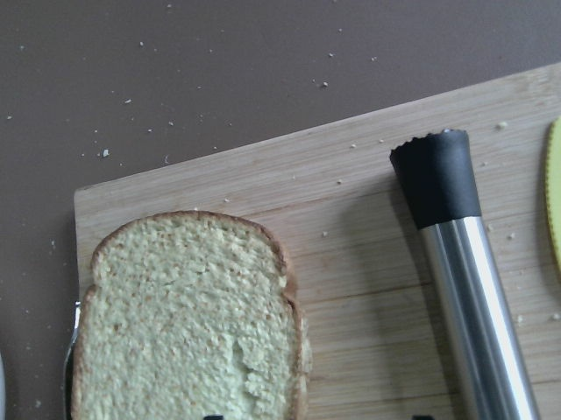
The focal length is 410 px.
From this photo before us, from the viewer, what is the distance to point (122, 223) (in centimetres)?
22.4

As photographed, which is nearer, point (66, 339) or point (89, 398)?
point (89, 398)

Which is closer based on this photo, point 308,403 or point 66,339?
point 308,403

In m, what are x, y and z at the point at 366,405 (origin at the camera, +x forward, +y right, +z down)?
(0.177, 0.037, 0.086)

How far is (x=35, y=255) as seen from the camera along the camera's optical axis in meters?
0.26

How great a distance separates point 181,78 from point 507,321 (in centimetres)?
21.7

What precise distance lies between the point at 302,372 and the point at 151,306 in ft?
0.25

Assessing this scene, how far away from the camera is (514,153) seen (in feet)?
0.59

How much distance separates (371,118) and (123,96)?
0.526 ft

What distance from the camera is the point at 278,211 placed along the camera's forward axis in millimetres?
204

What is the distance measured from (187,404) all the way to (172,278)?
2.19 inches

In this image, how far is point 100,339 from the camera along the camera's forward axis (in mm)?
195

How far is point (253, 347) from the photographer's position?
17.6 cm

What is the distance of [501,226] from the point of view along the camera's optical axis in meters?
0.18

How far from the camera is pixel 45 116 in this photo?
27.5cm

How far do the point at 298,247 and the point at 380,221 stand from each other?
1.62 inches

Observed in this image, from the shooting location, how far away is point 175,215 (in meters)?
0.20

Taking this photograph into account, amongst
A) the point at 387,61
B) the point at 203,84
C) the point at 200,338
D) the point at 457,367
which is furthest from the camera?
the point at 203,84

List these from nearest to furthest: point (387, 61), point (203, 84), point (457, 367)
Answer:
point (457, 367)
point (387, 61)
point (203, 84)

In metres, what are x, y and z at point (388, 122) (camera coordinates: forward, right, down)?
(0.199, 0.053, -0.042)

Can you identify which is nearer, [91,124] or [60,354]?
[60,354]

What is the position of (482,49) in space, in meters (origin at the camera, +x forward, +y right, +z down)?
(0.207, 0.103, -0.082)

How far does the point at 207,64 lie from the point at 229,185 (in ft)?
0.28
